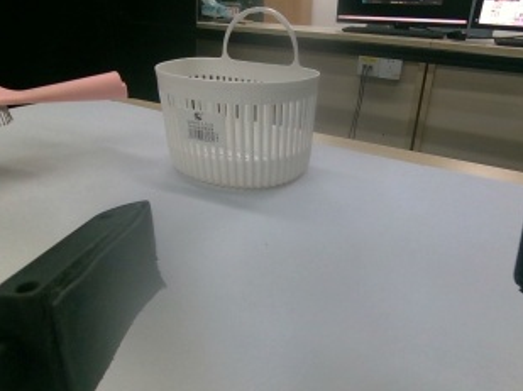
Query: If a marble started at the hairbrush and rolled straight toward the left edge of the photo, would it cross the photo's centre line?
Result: no
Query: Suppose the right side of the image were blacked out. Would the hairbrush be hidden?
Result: no
